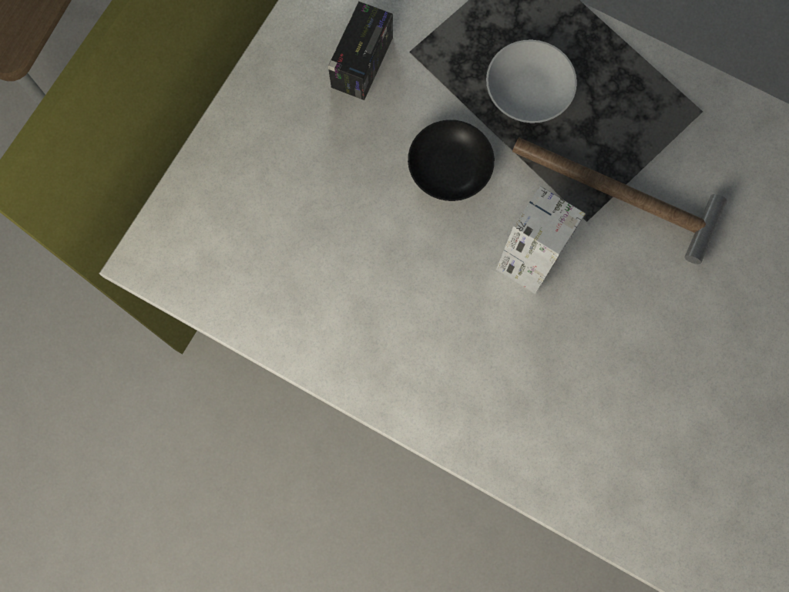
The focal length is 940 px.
the bowl at x=531, y=81 depth (from camera): 153 centimetres
camera depth of point x=489, y=143: 147 centimetres
true distance point x=166, y=332 to the box at x=360, y=50: 88 centimetres
range to point x=371, y=485: 218 centimetres
